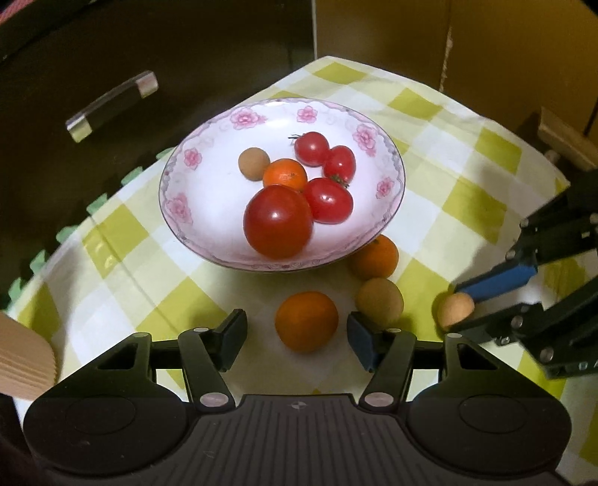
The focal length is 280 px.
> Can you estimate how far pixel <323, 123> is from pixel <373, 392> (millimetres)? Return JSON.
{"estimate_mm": 226}
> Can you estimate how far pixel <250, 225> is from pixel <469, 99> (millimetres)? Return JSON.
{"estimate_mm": 707}
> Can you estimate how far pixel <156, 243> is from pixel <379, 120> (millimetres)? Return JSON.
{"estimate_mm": 243}
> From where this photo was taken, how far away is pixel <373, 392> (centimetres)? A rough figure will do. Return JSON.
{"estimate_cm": 7}
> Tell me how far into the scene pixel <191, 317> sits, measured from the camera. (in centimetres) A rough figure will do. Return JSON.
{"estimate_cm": 16}
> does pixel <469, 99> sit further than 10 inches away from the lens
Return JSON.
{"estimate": true}
